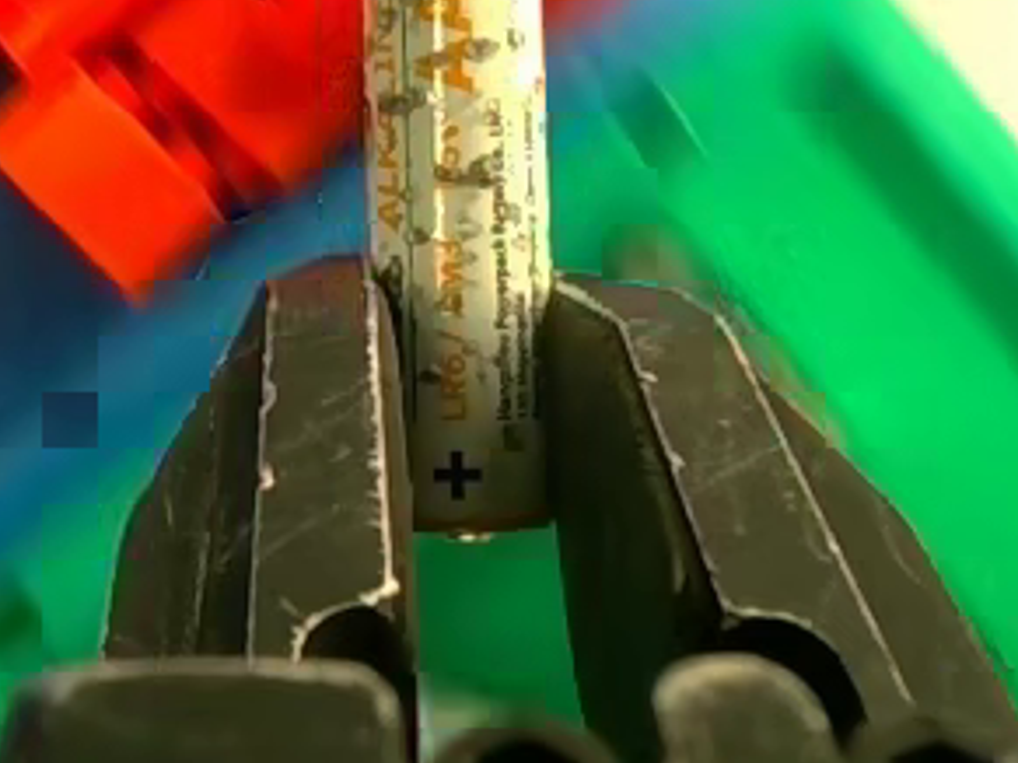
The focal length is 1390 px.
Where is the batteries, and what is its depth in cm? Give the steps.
Pixel: (453, 159)
Endpoints: (370, 211), (548, 205)
Size in the image = √((548 − 370)² + (211 − 205)²) = 178 px
Actual size ≈ 1.4 cm
Distance = focal length × actual size ÷ size in the image = 1390 × 1.4 ÷ 178 = 10.9 cm
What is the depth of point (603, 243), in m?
0.194
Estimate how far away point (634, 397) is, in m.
0.081
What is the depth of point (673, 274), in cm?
19.4
